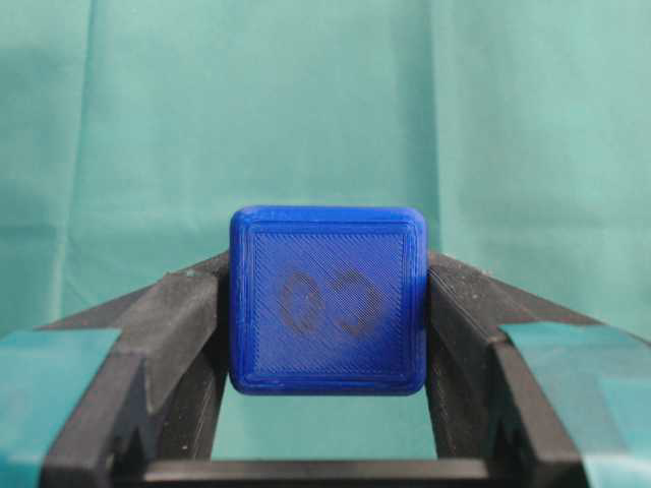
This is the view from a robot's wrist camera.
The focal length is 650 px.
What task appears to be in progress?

Gripping a blue block

Depth of the spot near column 328, row 300 from the viewer? Tell me briefly.

Approximately 13.9 cm.

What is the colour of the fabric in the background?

The fabric in the background is a pale teal green.

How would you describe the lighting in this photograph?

The lighting is soft and fairly even, with no harsh shadows.

